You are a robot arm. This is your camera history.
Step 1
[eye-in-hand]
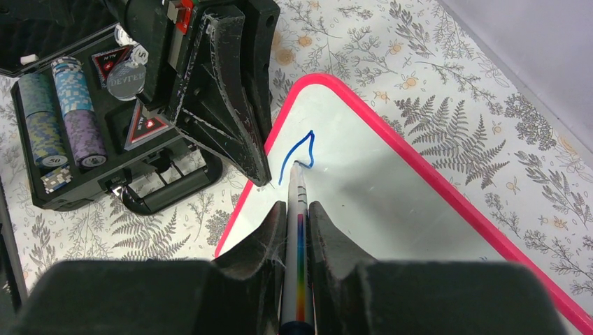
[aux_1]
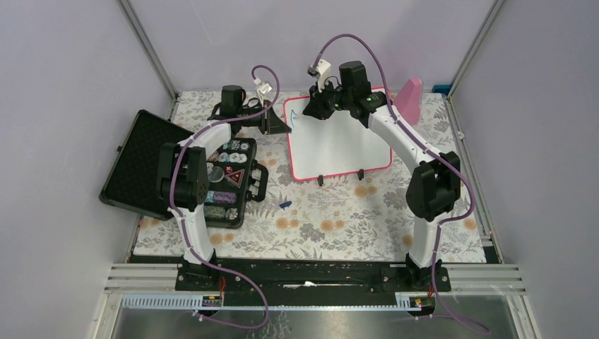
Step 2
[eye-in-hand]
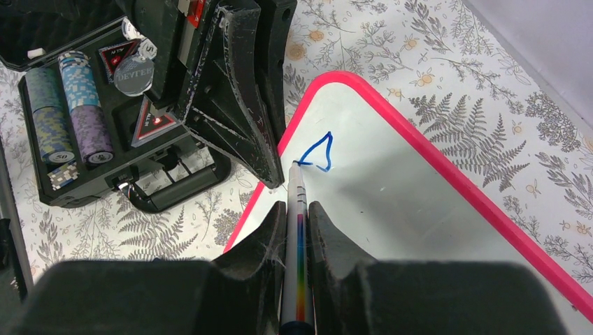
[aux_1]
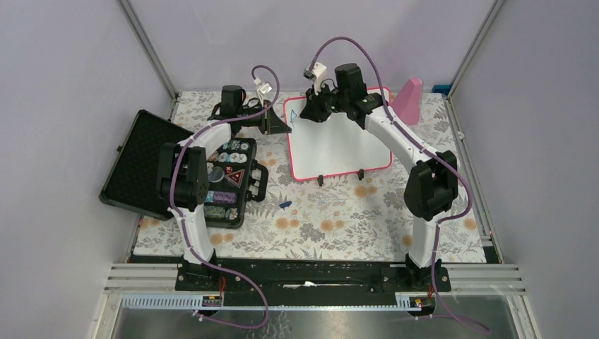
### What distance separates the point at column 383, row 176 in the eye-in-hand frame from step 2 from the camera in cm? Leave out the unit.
16.0

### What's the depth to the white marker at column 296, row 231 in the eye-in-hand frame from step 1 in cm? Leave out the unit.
12.1

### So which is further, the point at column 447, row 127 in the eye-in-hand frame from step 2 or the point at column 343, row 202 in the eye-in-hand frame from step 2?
point at column 447, row 127 in the eye-in-hand frame from step 2

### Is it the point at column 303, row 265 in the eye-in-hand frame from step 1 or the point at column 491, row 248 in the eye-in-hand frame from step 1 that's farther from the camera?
point at column 491, row 248 in the eye-in-hand frame from step 1

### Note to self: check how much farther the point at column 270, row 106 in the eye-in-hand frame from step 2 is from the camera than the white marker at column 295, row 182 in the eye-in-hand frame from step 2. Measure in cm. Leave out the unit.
3.4

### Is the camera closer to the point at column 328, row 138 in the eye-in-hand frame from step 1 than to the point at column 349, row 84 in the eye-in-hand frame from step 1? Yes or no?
Yes

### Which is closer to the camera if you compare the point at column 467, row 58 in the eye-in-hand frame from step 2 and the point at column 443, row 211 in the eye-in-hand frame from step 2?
point at column 443, row 211 in the eye-in-hand frame from step 2

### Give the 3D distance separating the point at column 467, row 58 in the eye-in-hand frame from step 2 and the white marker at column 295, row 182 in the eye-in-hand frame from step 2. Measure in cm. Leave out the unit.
35.8

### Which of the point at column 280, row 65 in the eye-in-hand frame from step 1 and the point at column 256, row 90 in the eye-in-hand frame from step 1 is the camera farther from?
point at column 280, row 65 in the eye-in-hand frame from step 1

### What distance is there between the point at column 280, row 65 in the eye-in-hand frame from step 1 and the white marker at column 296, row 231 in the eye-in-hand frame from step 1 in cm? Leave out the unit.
37.4

